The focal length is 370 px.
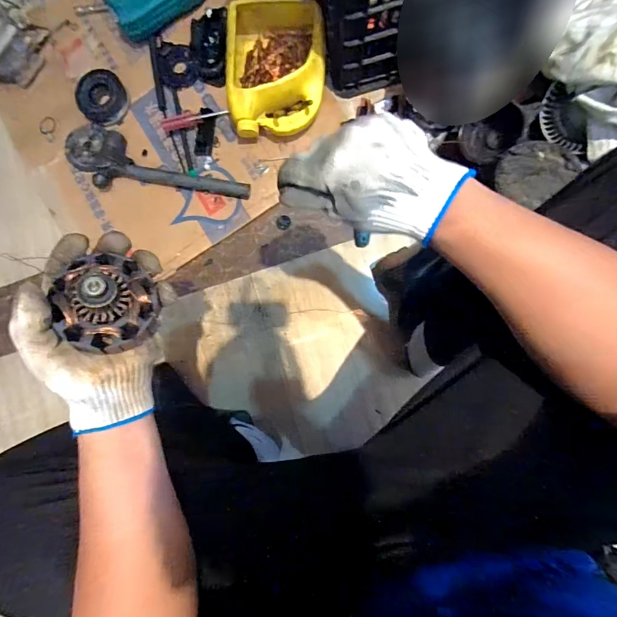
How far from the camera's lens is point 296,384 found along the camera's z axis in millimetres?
742

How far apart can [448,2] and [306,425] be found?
72.4 cm

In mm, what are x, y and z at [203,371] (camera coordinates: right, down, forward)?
(-216, 130, 750)

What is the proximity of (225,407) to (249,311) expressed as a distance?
19.8 cm

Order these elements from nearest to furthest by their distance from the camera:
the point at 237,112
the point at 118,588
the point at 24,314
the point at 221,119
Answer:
the point at 24,314, the point at 118,588, the point at 237,112, the point at 221,119

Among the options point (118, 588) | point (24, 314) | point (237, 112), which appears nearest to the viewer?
point (24, 314)

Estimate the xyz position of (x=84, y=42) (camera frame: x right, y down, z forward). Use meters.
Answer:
(-0.504, -0.596, 0.817)

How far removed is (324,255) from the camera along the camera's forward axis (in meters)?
0.752

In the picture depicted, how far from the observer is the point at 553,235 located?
0.915 feet

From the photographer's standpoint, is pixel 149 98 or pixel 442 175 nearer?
pixel 442 175

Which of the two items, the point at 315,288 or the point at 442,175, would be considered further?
the point at 315,288

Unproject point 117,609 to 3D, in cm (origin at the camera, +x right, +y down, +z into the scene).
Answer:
(-14.6, 22.9, 27.5)

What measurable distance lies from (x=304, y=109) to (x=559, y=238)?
577 millimetres

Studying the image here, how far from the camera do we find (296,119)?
71.5 cm

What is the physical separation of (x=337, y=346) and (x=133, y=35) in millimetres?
785

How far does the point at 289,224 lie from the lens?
2.529ft

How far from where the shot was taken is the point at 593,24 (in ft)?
1.915

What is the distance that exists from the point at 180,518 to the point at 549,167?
0.685 m

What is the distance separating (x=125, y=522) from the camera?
0.289 m

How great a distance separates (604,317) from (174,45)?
910mm

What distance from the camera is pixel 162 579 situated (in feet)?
0.960

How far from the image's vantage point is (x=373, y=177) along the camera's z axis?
280 mm

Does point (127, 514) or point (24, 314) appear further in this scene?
point (127, 514)
